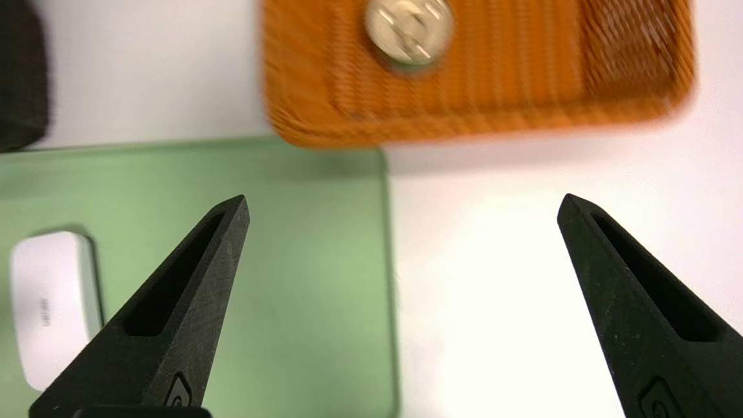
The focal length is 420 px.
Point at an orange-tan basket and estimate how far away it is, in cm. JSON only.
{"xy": [562, 59], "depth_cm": 36.9}
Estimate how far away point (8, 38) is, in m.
0.338
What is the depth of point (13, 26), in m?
0.349
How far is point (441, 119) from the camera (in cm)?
29.1
